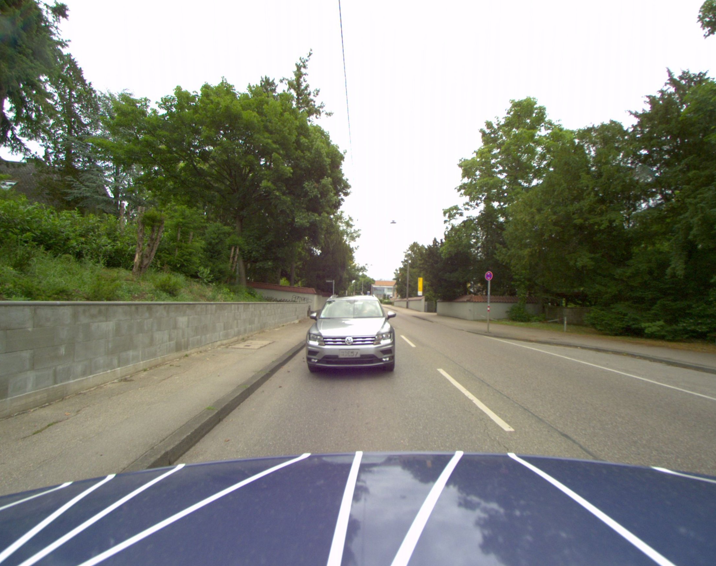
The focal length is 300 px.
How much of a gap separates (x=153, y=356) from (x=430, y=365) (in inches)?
228

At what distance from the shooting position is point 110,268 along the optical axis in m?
9.68

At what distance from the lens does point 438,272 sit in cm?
2661

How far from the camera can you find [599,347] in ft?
35.0

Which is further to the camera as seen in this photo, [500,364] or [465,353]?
[465,353]

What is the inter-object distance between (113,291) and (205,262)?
7098 mm

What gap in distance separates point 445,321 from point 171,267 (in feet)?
59.7

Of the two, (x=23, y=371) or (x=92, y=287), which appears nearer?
(x=23, y=371)

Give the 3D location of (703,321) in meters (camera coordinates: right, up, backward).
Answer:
(12.77, -1.46, -10.82)

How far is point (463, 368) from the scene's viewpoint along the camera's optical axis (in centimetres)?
677

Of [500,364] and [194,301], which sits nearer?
[500,364]

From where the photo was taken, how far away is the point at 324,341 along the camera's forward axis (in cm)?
555

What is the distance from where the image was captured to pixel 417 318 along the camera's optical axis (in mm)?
26701

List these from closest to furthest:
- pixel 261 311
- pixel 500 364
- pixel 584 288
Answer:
1. pixel 500 364
2. pixel 261 311
3. pixel 584 288

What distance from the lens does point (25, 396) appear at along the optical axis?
3.40 meters

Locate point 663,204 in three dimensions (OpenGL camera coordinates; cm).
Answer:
(1233, 312, -1213)

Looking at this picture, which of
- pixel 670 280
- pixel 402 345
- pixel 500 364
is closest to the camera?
pixel 500 364

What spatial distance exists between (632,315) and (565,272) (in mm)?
3412

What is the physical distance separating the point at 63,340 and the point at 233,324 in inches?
208

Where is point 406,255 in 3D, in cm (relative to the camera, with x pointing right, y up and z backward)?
(1039, 568, -6361)

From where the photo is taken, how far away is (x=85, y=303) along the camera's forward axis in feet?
19.1

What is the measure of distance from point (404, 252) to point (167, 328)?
60.5 metres

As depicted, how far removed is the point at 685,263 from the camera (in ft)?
33.2
